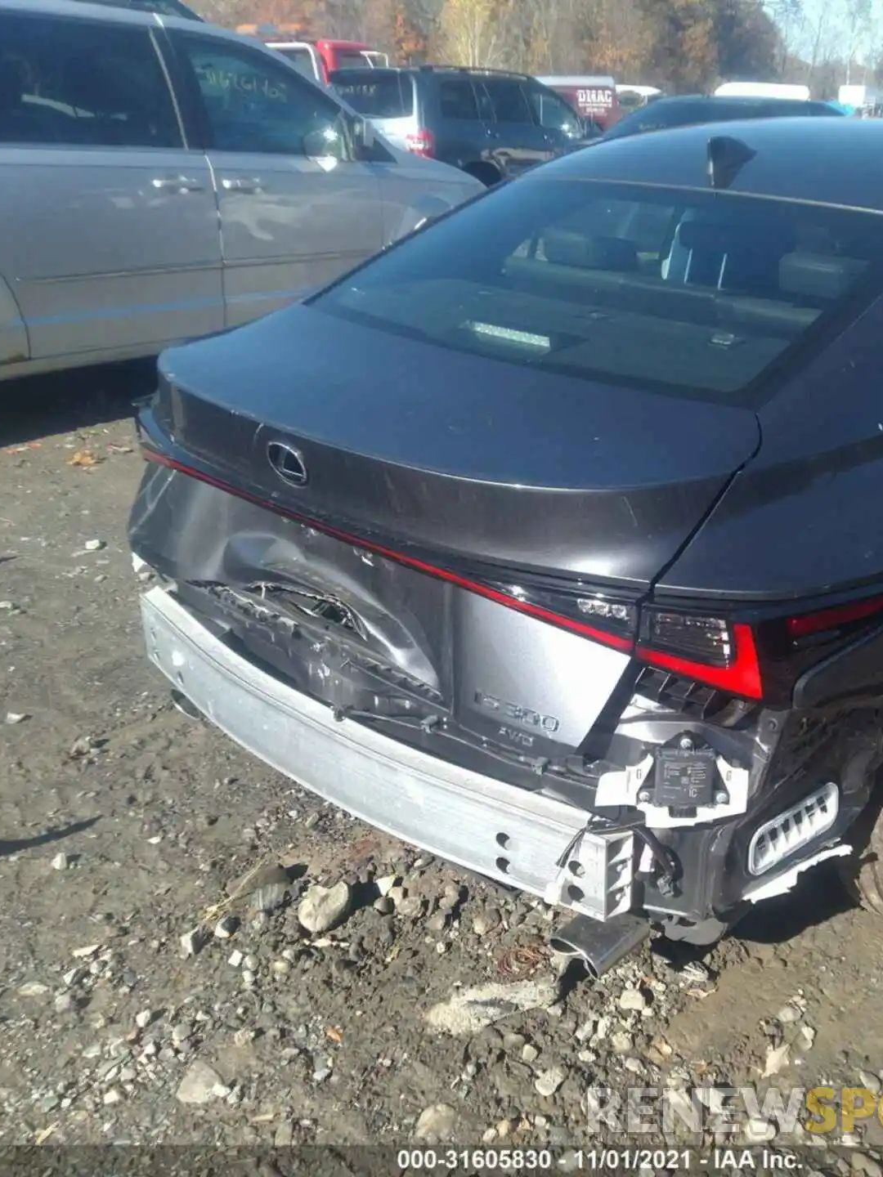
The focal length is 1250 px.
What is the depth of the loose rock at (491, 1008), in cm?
262.9
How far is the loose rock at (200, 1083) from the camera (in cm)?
239.6
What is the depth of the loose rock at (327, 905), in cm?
284.0
